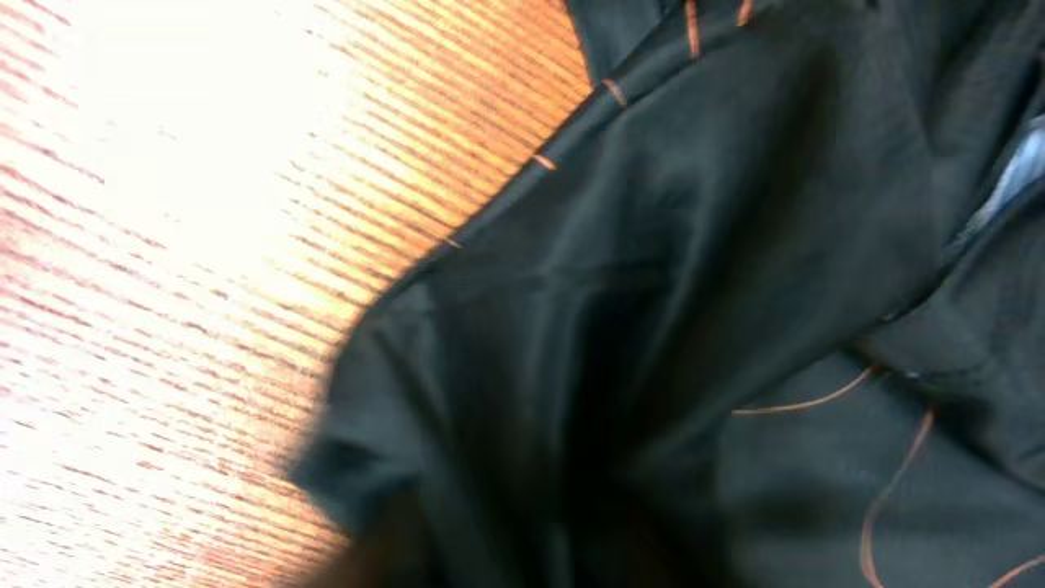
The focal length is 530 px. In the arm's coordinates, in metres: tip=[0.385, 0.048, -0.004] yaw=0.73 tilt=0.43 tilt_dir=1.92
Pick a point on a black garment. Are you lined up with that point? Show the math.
Black garment: at (694, 389)
Where the gripper would land: (514, 471)
Error right in the picture ≈ 0.037 m
Error up in the picture ≈ 0.015 m
Picture right, in the arm's axes = (cos(yaw), sin(yaw)) = (cos(0.73), sin(0.73)) = (0.745, 0.667)
Picture up, in the arm's axes = (-sin(yaw), cos(yaw)) = (-0.667, 0.745)
Move = error right × picture right + error up × picture up = 0.037 × (0.745, 0.667) + 0.015 × (-0.667, 0.745) = (0.018, 0.036) m
Target = tip + move = (0.385, 0.048) + (0.018, 0.036) = (0.403, 0.084) m
Length of the move = √(0.018² + 0.036²) = 0.040 m
Lined up (within 0.02 m)? 0.040 ≥ 0.02, so no
